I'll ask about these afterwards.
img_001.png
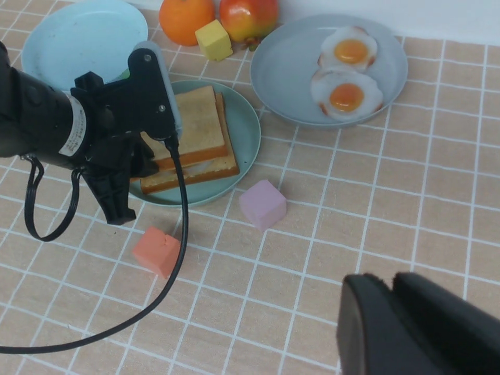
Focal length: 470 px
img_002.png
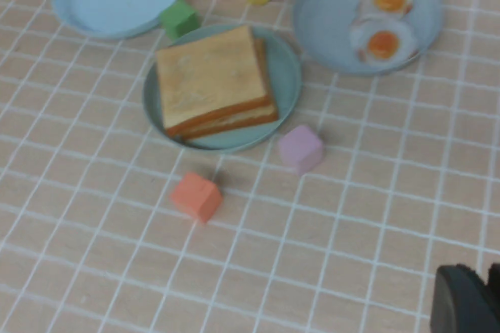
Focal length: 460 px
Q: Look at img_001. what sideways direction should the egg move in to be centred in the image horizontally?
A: Left.
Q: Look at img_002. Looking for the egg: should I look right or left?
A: Right.
